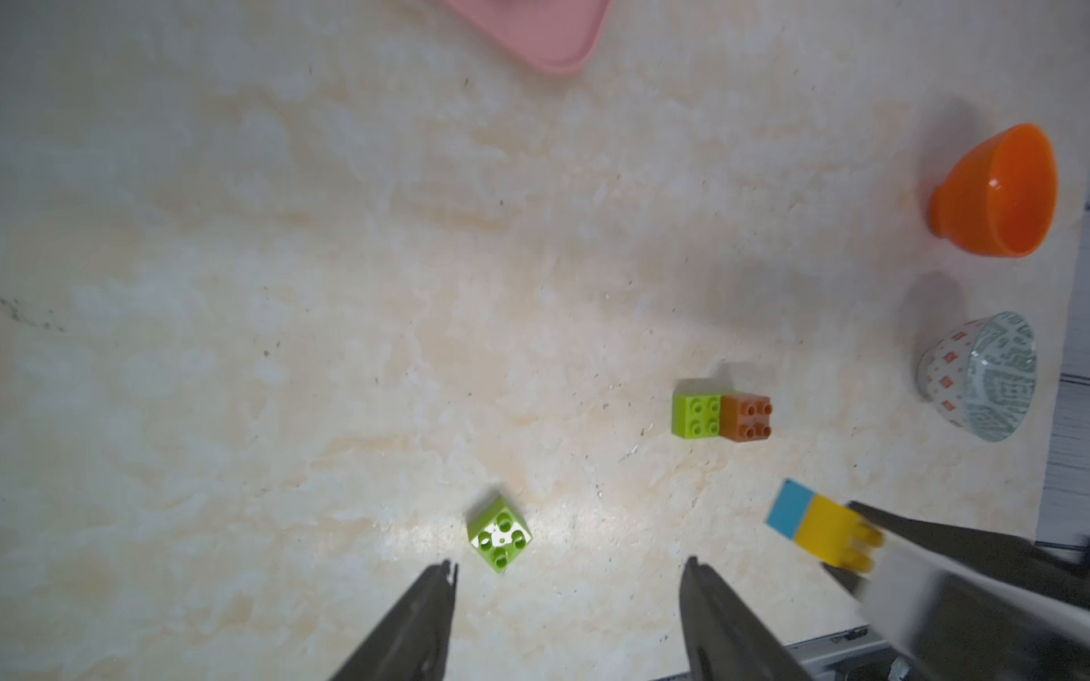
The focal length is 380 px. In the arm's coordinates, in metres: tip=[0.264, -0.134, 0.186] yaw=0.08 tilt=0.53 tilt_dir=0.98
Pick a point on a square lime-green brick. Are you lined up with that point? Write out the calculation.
Square lime-green brick: at (501, 535)
Where the gripper would land: (466, 420)
Offset right in the image ≈ 0.020 m
Offset up in the image ≈ -0.072 m
Image right, in the arm's axes = (cos(yaw), sin(yaw)) = (cos(0.08), sin(0.08)) = (0.997, 0.080)
Image up, in the arm's axes = (-sin(yaw), cos(yaw)) = (-0.080, 0.997)
Move = offset right * image right + offset up * image up = 0.020 * (0.997, 0.080) + (-0.072) * (-0.080, 0.997) = (0.026, -0.070) m
New position = tip + move = (0.264, -0.134) + (0.026, -0.070) = (0.290, -0.204) m
Length of the move = sqrt(0.026^2 + (-0.070)^2) = 0.075 m
Lined up (within 0.02 m)? 0.075 >= 0.02, so no
